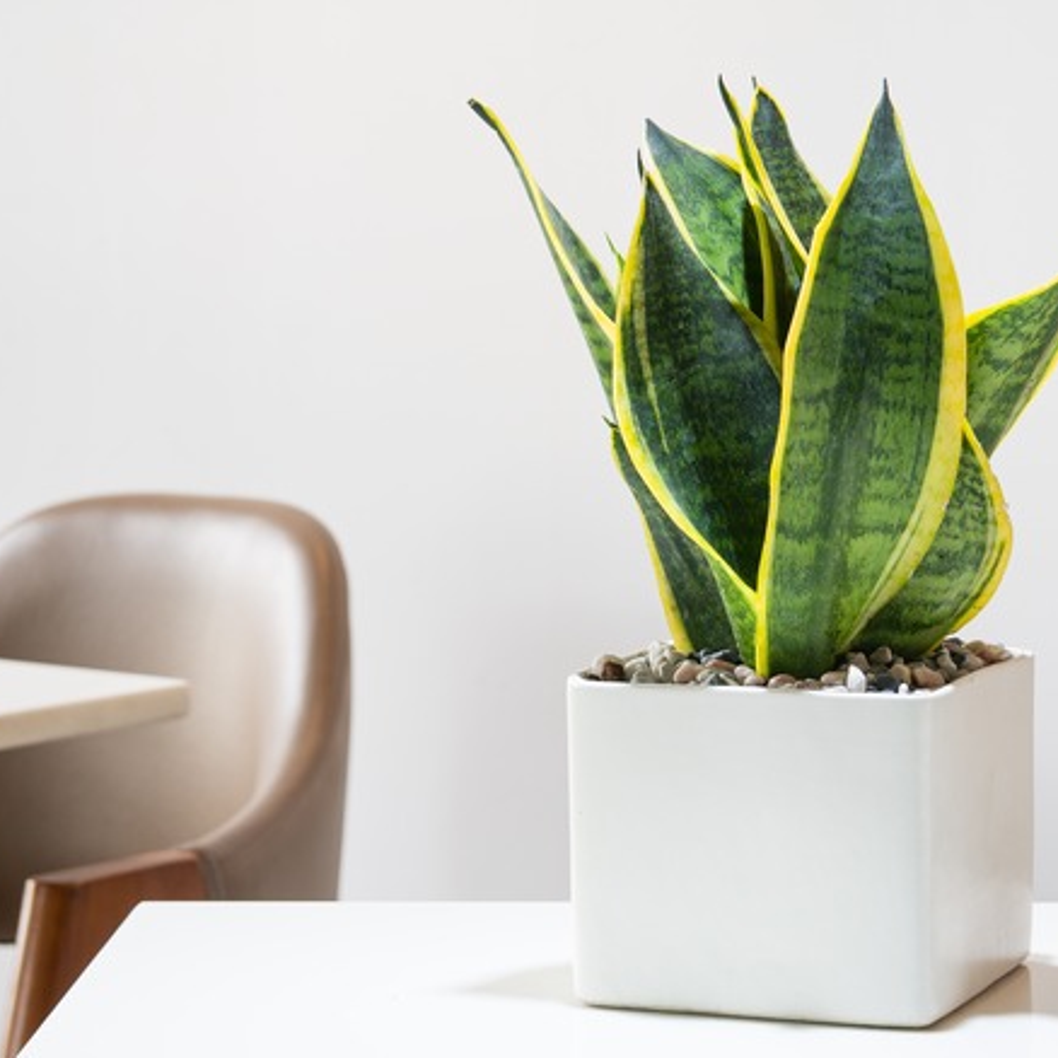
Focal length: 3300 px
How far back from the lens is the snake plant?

1158 millimetres.

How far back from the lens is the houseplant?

1184 millimetres.

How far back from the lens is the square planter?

1180 millimetres.

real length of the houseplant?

328 millimetres.

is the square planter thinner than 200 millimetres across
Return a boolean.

True

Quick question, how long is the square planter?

164 millimetres.

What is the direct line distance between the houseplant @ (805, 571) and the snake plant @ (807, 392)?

68 millimetres.

